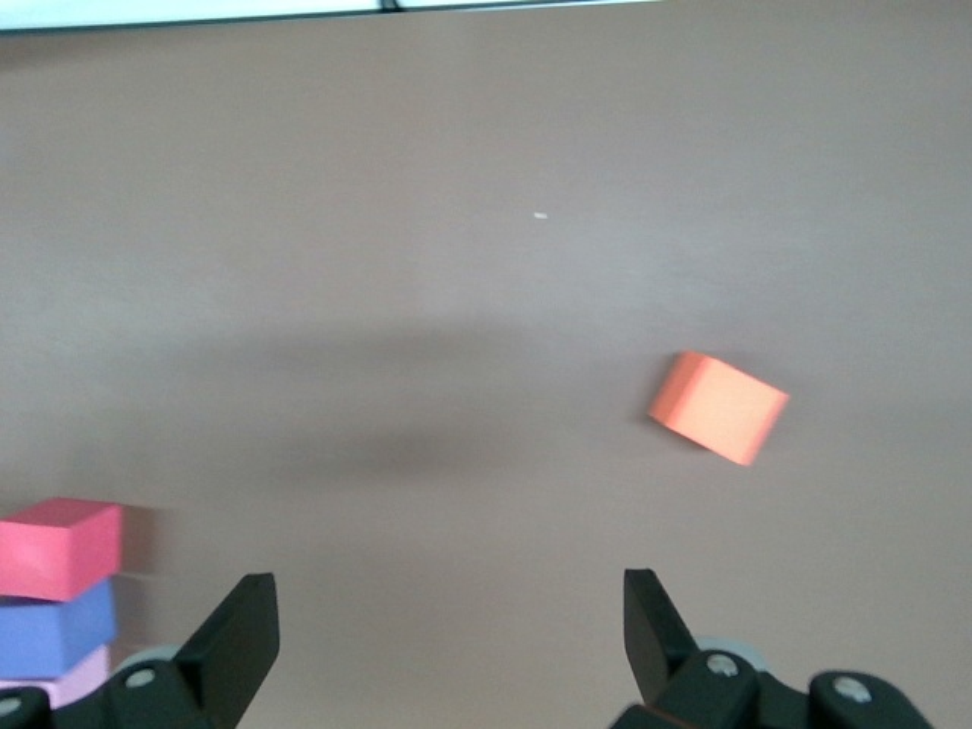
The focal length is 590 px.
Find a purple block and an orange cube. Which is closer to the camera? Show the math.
Purple block: at (88, 675), depth ≈ 50.3 cm
Orange cube: at (714, 403), depth ≈ 42.0 cm
Depths: 42.0 < 50.3
Answer: orange cube
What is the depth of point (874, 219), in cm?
45.9
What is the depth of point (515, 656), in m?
0.51
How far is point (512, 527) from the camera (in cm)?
49.7
